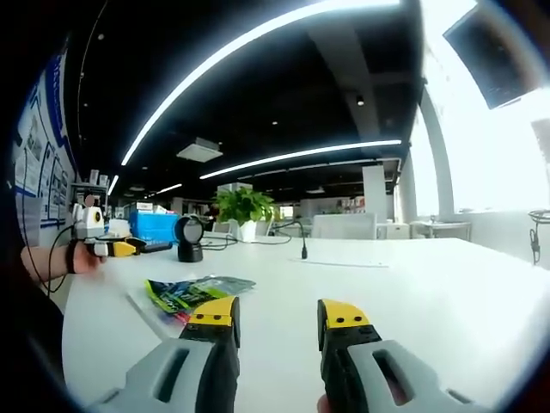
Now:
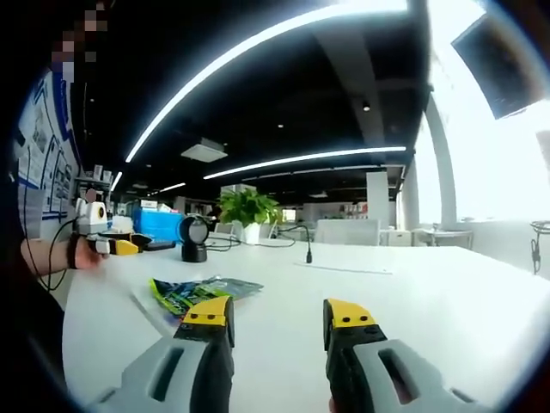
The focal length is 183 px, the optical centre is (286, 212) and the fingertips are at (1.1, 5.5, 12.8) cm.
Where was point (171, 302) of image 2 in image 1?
[165, 301]
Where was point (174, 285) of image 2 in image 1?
[168, 285]
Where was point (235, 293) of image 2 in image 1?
[229, 291]
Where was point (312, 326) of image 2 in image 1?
[307, 321]
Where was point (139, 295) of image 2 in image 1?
[135, 295]
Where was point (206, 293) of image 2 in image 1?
[199, 292]
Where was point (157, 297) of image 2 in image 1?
[152, 297]
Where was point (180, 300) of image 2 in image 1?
[174, 299]
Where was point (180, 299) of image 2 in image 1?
[174, 298]
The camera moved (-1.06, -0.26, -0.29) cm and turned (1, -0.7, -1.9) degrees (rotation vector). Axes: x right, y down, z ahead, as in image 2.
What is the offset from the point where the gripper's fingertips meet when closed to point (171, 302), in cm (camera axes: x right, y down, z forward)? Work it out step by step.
Same point in image 1: (165, 301)
Lens distortion: too large to triangulate
Estimated depth ≈ 17.9 cm
Right of the camera ≈ -14.8 cm
Down from the camera ≈ 11.6 cm
Offset = (right, down, depth) - fingertips = (-14.8, 11.6, 17.9) - (1.1, 5.5, 12.8) = (-15.9, 6.1, 5.1) cm
Between the fingers? no
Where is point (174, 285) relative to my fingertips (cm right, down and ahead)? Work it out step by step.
Same point in image 1: (168, 285)
Lens distortion: too large to triangulate
Estimated depth ≈ 23.9 cm
Right of the camera ≈ -18.3 cm
Down from the camera ≈ 11.9 cm
Offset = (right, down, depth) - fingertips = (-18.3, 11.9, 23.9) - (1.1, 5.5, 12.8) = (-19.4, 6.4, 11.1) cm
Between the fingers? no
